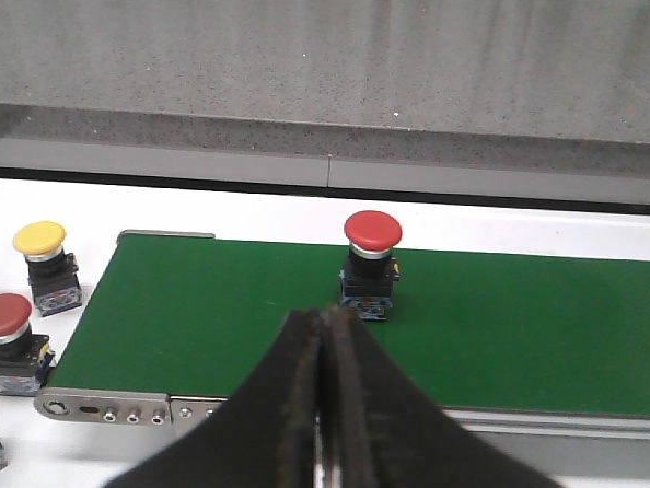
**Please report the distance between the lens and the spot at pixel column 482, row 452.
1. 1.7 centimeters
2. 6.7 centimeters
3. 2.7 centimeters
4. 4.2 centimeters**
2

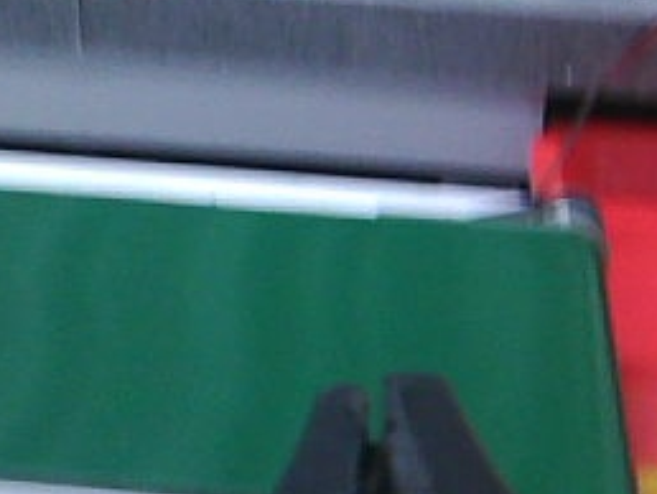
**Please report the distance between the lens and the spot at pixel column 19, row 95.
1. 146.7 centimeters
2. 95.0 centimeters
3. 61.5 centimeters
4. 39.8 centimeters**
3

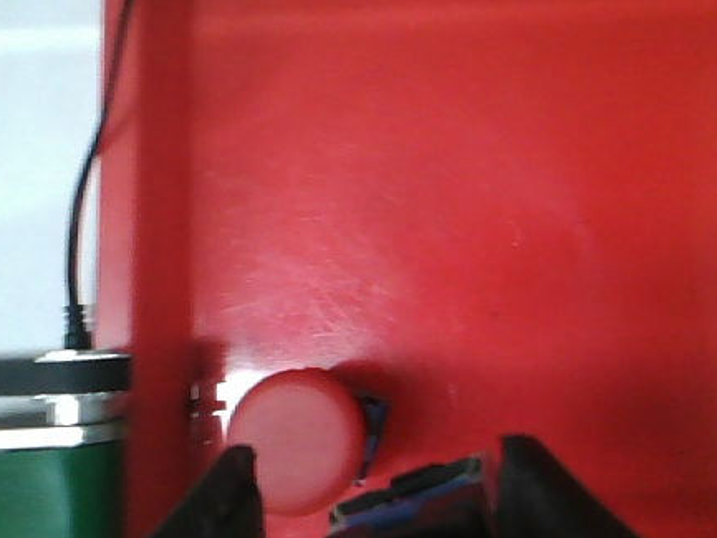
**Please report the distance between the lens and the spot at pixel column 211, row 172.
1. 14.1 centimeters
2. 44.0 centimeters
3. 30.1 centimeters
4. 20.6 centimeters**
3

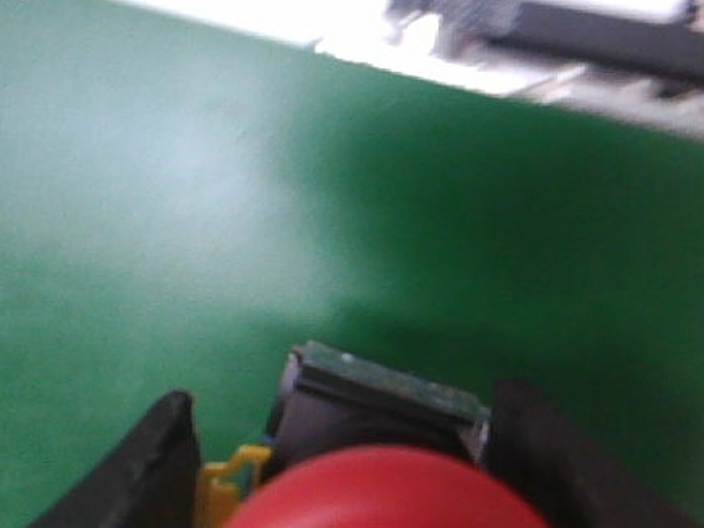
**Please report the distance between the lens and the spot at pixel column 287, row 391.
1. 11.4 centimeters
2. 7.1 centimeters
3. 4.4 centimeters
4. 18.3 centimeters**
1

